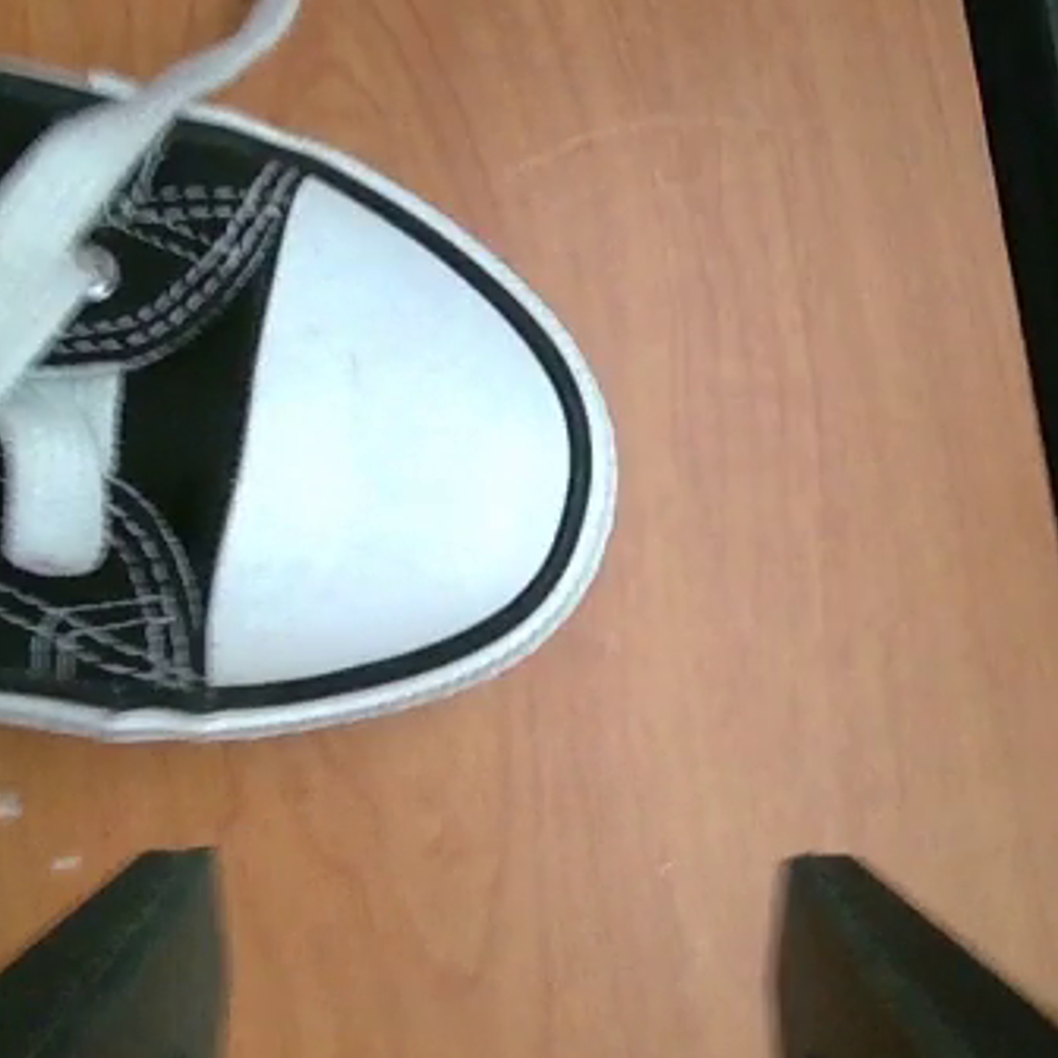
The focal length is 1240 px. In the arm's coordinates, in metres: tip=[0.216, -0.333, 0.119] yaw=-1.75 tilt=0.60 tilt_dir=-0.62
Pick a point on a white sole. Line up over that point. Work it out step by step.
White sole: pixel (492, 659)
Where the gripper would land: (313, 767)
Error right in the picture ≈ 0.019 m
Error up in the picture ≈ 0.019 m
Picture right, in the arm's axes = (cos(yaw), sin(yaw)) = (cos(-1.75), sin(-1.75)) = (-0.178, -0.984)
Picture up, in the arm's axes = (-sin(yaw), cos(yaw)) = (0.984, -0.178)
Move = error right × picture right + error up × picture up = 0.019 × (-0.178, -0.984) + 0.019 × (0.984, -0.178) = (0.015, -0.022) m
Goal = tip + move = (0.216, -0.333) + (0.015, -0.022) = (0.231, -0.355) m
Distance to move = √(0.015² + (-0.022)²) = 0.027 m
Lined up before the move (within 0.02 m)? 0.027 ≥ 0.02, so no
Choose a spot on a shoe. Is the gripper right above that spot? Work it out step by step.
Shoe: pixel (102, 414)
Where the gripper would land: (313, 767)
Error right in the picture ≈ -0.032 m
Error up in the picture ≈ 0.049 m
Picture right, in the arm's axes = (cos(yaw), sin(yaw)) = (cos(-1.75), sin(-1.75)) = (-0.178, -0.984)
Picture up, in the arm's axes = (-sin(yaw), cos(yaw)) = (0.984, -0.178)
Move = error right × picture right + error up × picture up = -0.032 × (-0.178, -0.984) + 0.049 × (0.984, -0.178) = (0.054, 0.023) m
Goal = tip + move = (0.216, -0.333) + (0.054, 0.023) = (0.270, -0.310) m
Distance to move = √(0.054² + 0.023²) = 0.059 m
Lined up (within 0.02 m)? 0.059 ≥ 0.02, so no
